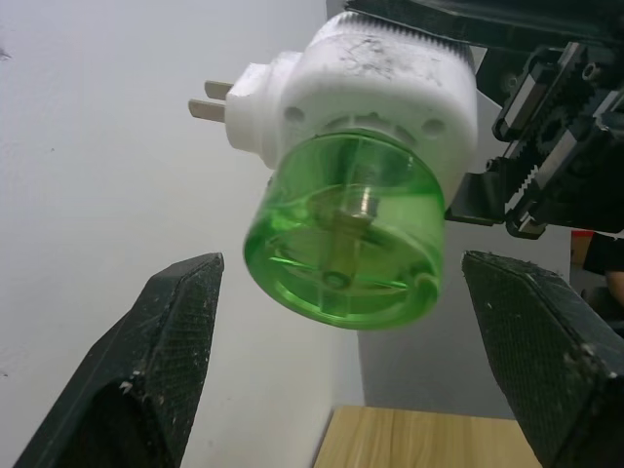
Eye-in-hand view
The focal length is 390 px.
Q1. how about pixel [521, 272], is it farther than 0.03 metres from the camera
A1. yes

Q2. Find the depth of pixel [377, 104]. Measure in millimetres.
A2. I'd say 88 millimetres.

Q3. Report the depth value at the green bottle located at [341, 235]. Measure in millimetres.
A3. Somewhere near 83 millimetres.

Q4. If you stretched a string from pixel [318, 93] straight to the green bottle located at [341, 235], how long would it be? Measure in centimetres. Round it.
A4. approx 3 centimetres

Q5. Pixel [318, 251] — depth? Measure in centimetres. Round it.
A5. The depth is 9 centimetres.

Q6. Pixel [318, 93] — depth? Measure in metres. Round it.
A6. The camera is 0.09 metres from pixel [318, 93].

